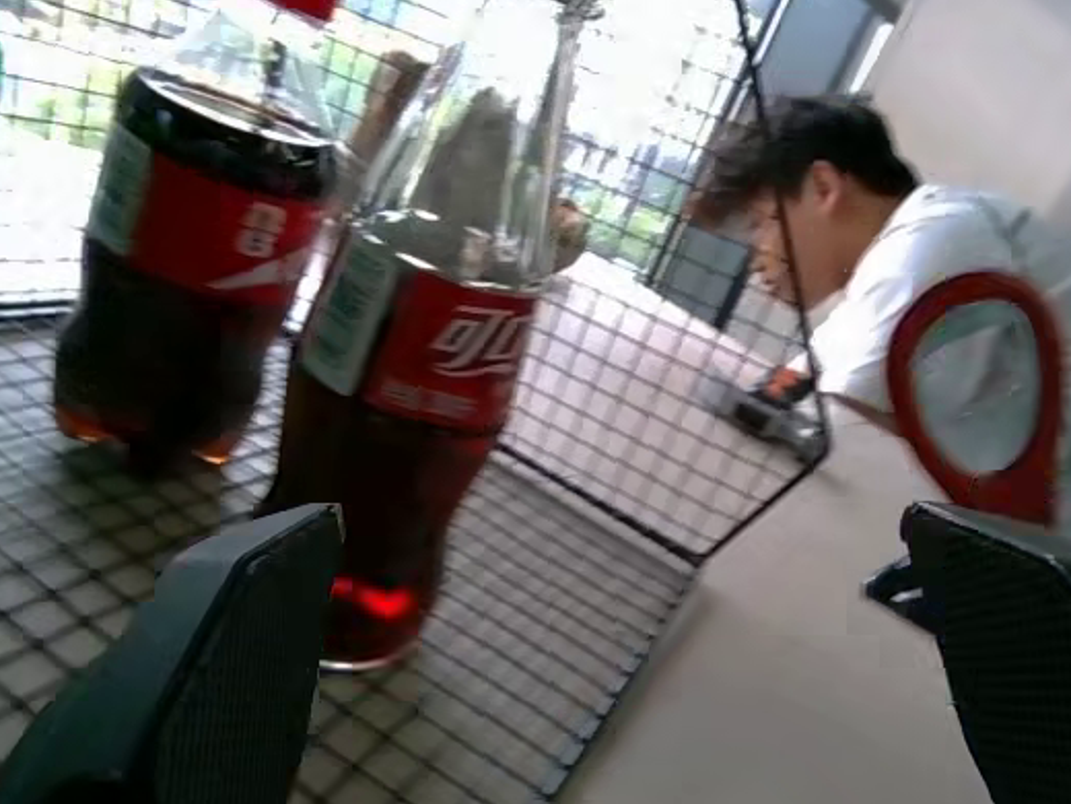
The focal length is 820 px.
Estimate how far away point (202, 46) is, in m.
0.215
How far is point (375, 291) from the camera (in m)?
0.183
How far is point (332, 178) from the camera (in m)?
0.229
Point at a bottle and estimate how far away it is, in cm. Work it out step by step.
Pixel: (410, 347)
Endpoints: (328, 272), (524, 344)
Size in the image = sqrt((524 - 328)**2 + (344 - 272)**2) = 209 px
Real size ~ 4.8 cm
Depth = focal length * real size / size in the image = 820 * 4.8 / 209 = 18.8 cm
